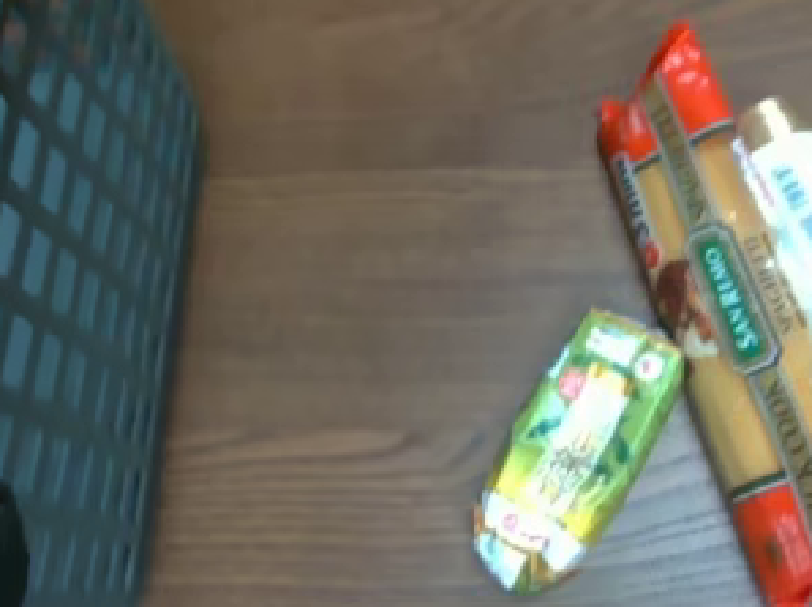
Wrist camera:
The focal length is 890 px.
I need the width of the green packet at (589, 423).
~0.065 m
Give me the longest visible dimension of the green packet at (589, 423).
~0.145 m
